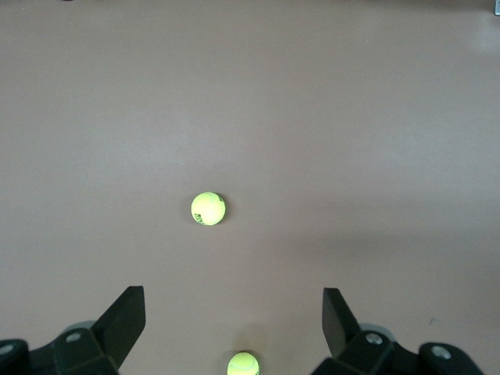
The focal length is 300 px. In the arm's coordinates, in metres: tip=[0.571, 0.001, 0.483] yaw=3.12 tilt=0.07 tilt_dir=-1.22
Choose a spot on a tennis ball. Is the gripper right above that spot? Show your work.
Tennis ball: pixel (208, 206)
Going straight down, the gripper lands at: (254, 214)
Error right in the image ≈ -0.087 m
Error up in the image ≈ 0.023 m
Image right, in the arm's axes = (cos(yaw), sin(yaw)) = (cos(3.12), sin(3.12)) = (-1.000, 0.022)
Image up, in the arm's axes = (-sin(yaw), cos(yaw)) = (-0.022, -1.000)
Move = error right × image right + error up × image up = -0.087 × (-1.000, 0.022) + 0.023 × (-0.022, -1.000) = (0.086, -0.025) m
Target = tip + move = (0.571, 0.001) + (0.086, -0.025) = (0.657, -0.024) m
Distance to move = √(0.086² + (-0.025)²) = 0.090 m
Lined up (within 0.02 m)? 0.090 ≥ 0.02, so no
